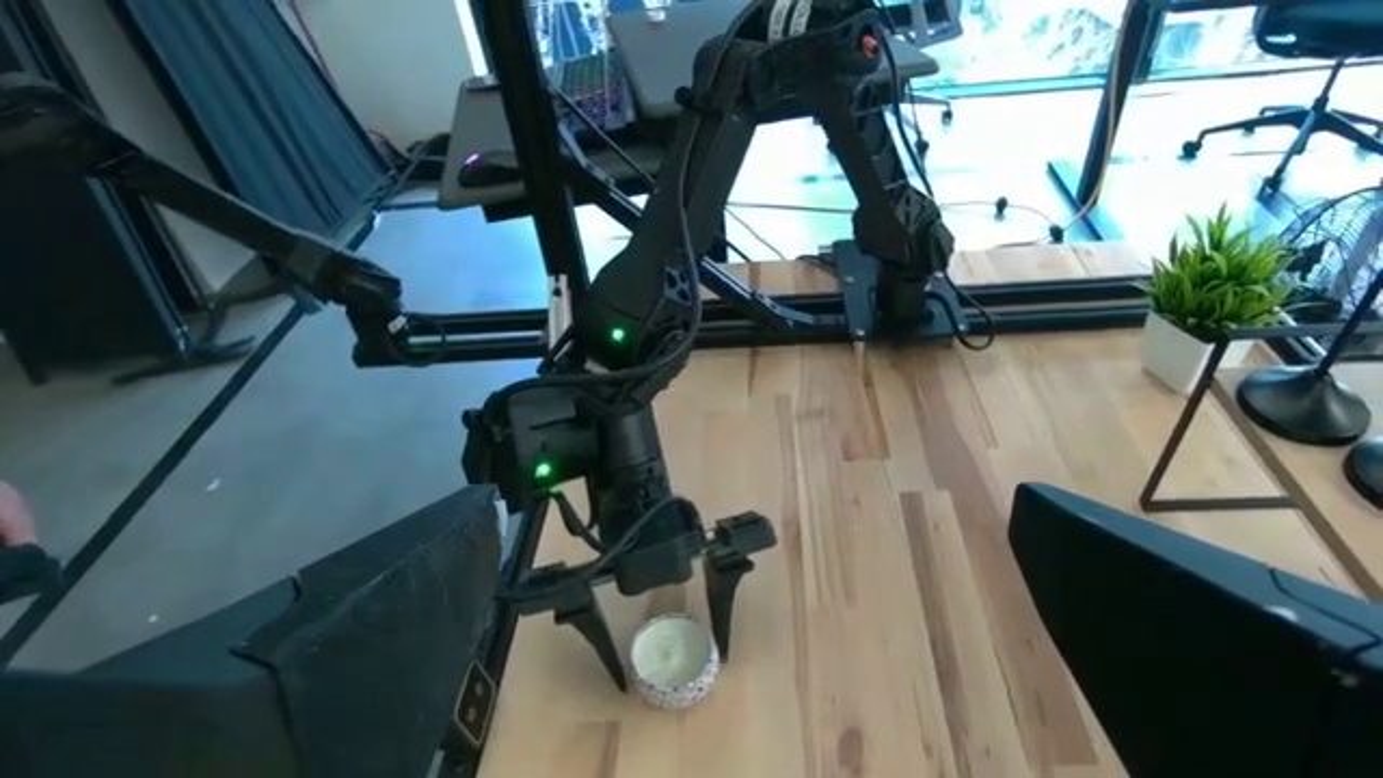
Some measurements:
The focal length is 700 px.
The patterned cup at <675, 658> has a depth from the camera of 0.49 meters.
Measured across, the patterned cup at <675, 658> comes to 0.06 meters.
